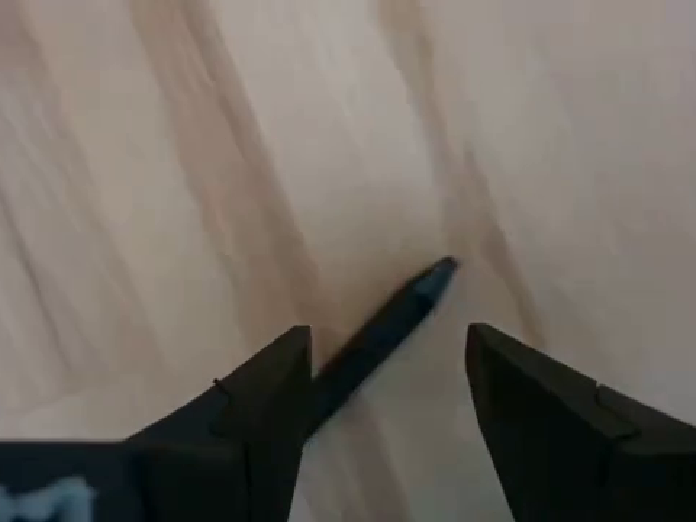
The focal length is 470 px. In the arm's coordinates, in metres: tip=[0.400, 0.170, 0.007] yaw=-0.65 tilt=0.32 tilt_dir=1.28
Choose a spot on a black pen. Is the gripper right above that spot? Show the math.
Black pen: at (416, 295)
Going straight down, the gripper lands at: (388, 335)
Offset right in the picture: about 0.007 m
Offset up in the picture: about 0.010 m
Picture right, in the arm's axes = (cos(yaw), sin(yaw)) = (cos(-0.65), sin(-0.65)) = (0.796, -0.605)
Picture up, in the arm's axes = (-sin(yaw), cos(yaw)) = (0.605, 0.796)
Move = offset right * picture right + offset up * picture up = 0.007 * (0.796, -0.605) + 0.010 * (0.605, 0.796) = (0.012, 0.004) m
New position = tip + move = (0.400, 0.170) + (0.012, 0.004) = (0.412, 0.174) m
Length of the move = sqrt(0.012^2 + 0.004^2) = 0.013 m
Lined up (within 0.02 m)? 0.013 < 0.02, so yes
